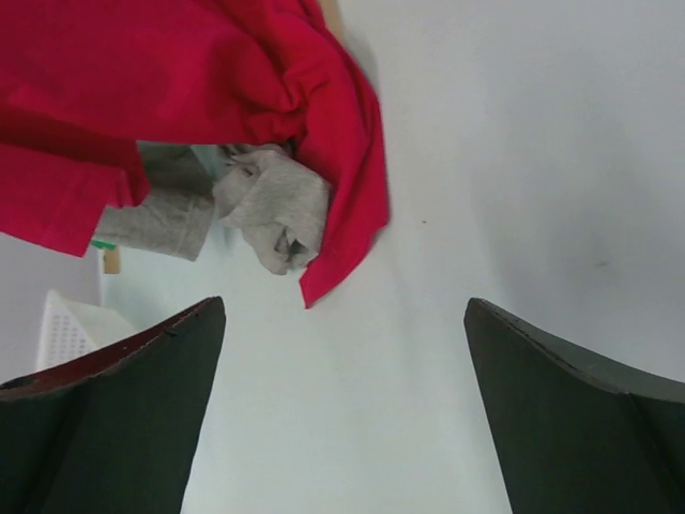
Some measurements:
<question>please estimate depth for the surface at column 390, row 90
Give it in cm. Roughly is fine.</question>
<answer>34 centimeters</answer>
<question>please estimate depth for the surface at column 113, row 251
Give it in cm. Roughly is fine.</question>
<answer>76 centimeters</answer>
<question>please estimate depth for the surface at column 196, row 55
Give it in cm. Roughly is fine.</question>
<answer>31 centimeters</answer>
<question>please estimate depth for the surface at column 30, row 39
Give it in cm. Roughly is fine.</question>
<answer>25 centimeters</answer>
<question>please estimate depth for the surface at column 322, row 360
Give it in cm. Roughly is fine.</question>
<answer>38 centimeters</answer>
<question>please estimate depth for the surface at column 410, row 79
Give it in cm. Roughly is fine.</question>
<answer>33 centimeters</answer>
